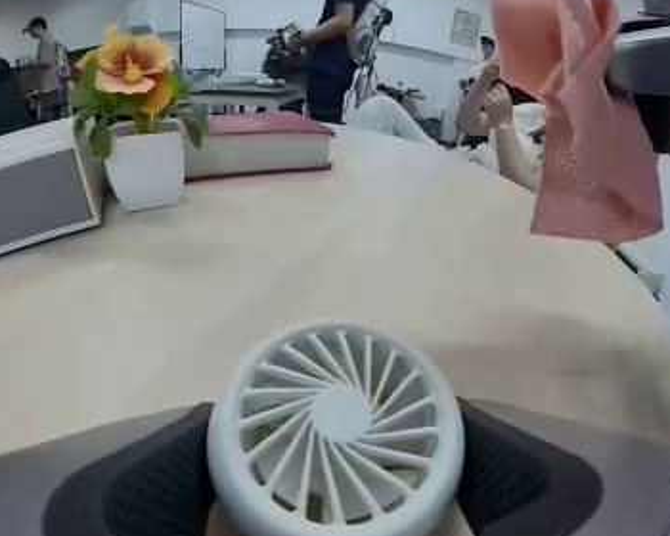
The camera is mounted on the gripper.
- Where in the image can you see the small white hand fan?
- [337, 445]
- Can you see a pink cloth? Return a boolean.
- True
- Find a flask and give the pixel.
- This image doesn't seem to have a flask in it.
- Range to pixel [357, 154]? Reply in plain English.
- Approximately 18.5 in.
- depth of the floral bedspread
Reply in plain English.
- I don't see any floral bedspread in this image.
